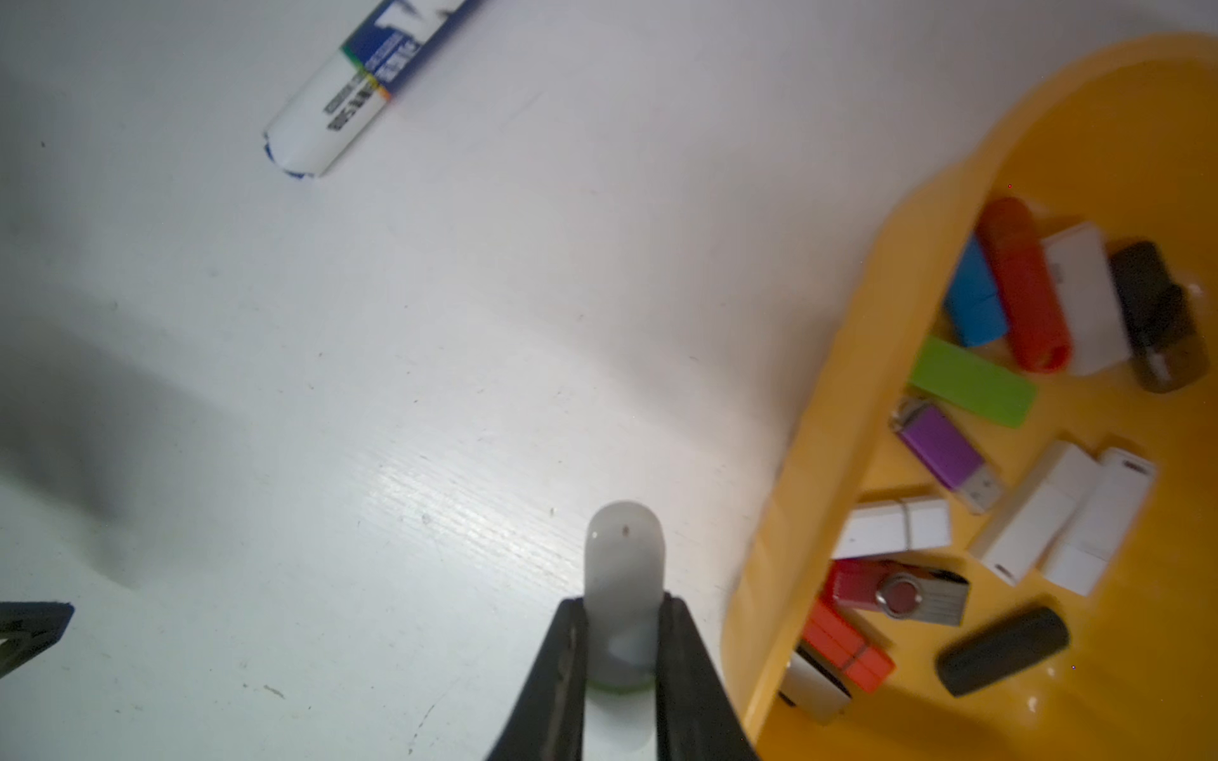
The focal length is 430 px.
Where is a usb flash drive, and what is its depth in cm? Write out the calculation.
Position in the image: (923, 426)
Endpoints: (930, 471), (965, 439)
Size in pixels = √((965 − 930)² + (471 − 439)²) = 47 px
Real size ≈ 1.7 cm
Distance from the camera = focal length × real size ÷ size in pixels = 430 × 1.7 ÷ 47 = 15.6 cm
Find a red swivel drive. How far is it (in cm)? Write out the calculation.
Position in the image: (1038, 337)
Endpoints: (996, 200), (1049, 372)
Size in pixels = √((1049 − 996)² + (372 − 200)²) = 180 px
Real size ≈ 6.5 cm
Distance from the camera = focal length × real size ÷ size in pixels = 430 × 6.5 ÷ 180 = 15.5 cm
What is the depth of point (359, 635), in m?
0.187
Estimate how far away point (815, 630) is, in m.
0.174
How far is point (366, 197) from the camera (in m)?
0.165
